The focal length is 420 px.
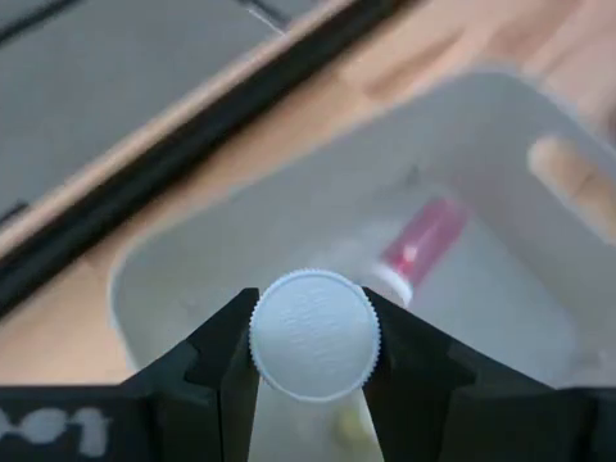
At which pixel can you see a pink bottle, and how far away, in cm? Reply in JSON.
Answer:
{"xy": [417, 244], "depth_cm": 23.5}

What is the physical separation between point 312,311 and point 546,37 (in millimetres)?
352

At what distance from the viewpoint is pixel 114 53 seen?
4.700 ft

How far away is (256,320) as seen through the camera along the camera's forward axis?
8.2 cm

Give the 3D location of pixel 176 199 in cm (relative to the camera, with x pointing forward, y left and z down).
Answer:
(24.0, 7.8, -1.9)

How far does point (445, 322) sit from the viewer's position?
22.3cm

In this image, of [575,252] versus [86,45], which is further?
[86,45]

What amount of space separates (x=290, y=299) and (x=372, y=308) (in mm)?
17

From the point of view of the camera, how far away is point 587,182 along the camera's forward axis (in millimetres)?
276

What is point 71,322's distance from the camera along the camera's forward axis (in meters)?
0.202

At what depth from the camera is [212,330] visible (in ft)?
0.257

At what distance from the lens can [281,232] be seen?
20.2cm

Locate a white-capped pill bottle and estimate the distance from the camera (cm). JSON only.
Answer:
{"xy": [315, 336], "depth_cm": 8.2}

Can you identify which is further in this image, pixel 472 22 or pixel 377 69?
pixel 472 22

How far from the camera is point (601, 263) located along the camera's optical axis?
0.205 metres

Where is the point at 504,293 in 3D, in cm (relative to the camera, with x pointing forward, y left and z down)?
(23.3, -10.6, 3.4)

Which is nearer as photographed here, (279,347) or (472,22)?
(279,347)

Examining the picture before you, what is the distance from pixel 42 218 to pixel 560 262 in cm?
27.4

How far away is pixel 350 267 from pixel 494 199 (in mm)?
87
